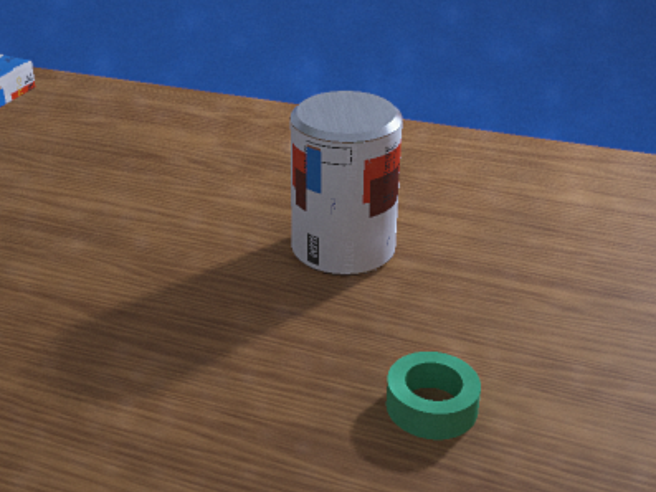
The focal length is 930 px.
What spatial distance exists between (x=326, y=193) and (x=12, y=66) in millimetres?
435

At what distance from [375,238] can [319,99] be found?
3.99 inches

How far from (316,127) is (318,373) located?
15.5cm

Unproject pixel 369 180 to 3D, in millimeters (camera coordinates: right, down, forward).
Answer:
(27, -42, 605)

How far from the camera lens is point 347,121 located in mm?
602

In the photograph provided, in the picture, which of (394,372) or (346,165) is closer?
(394,372)

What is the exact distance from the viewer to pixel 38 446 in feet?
1.668

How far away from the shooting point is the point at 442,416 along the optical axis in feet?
1.679

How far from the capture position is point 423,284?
0.641 meters

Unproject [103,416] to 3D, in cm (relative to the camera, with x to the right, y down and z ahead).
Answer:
(-12.8, 9.7, 52.9)

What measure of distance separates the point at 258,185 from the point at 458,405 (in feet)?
0.982

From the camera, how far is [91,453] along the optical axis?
1.658 ft

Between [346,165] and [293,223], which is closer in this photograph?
[346,165]

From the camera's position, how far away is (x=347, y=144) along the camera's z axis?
58.7cm

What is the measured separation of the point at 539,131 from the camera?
2874 millimetres

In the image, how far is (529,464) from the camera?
0.508 m

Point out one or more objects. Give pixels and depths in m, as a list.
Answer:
- can [344, 182]: 0.602 m
